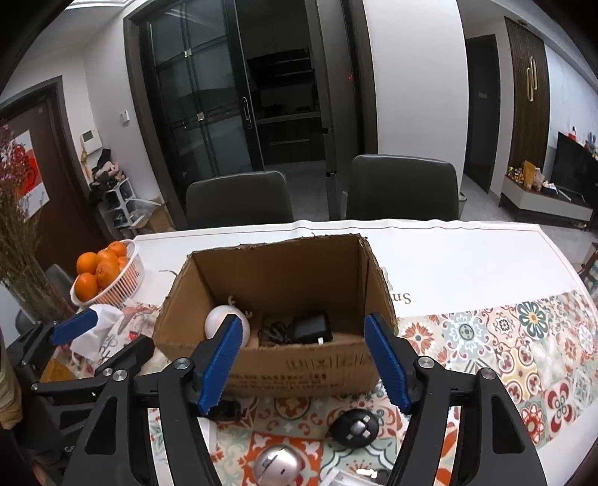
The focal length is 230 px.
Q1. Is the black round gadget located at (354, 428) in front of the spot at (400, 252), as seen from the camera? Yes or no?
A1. yes

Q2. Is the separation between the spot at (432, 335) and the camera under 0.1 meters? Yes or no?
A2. no

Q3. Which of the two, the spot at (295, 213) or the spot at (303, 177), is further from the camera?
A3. The spot at (303, 177) sits farther back.

